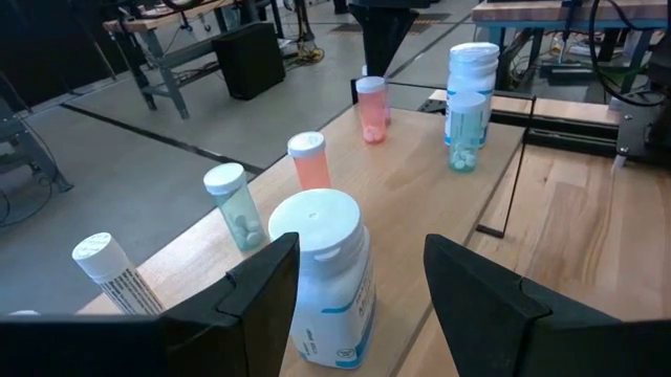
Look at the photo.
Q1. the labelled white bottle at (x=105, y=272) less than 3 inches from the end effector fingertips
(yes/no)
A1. no

